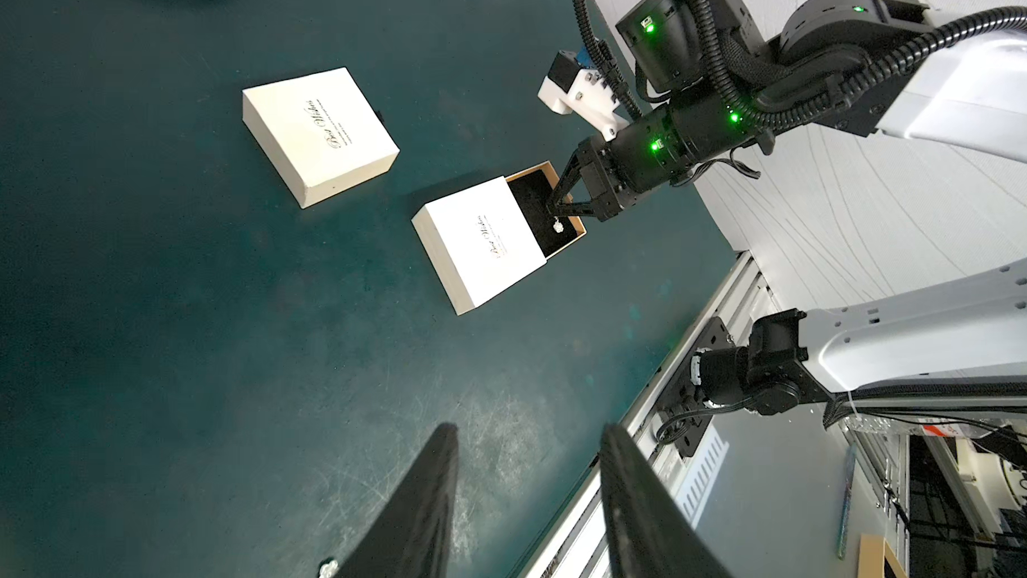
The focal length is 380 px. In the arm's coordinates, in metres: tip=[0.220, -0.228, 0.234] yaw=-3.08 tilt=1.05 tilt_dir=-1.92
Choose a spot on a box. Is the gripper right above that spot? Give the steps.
Box: at (310, 119)
Where the gripper would land: (349, 438)
Error right in the picture ≈ -0.073 m
Error up in the picture ≈ 0.198 m
Picture right, in the arm's axes = (cos(yaw), sin(yaw)) = (cos(-3.08), sin(-3.08)) = (-0.998, -0.062)
Picture up, in the arm's axes = (-sin(yaw), cos(yaw)) = (0.062, -0.998)
Move = error right × picture right + error up × picture up = -0.073 × (-0.998, -0.062) + 0.198 × (0.062, -0.998) = (0.085, -0.193) m
Target = tip + move = (0.220, -0.228) + (0.085, -0.193) = (0.305, -0.421) m
Distance to move = √(0.085² + (-0.193)²) = 0.211 m
Lined up (within 0.02 m)? 0.211 ≥ 0.02, so no
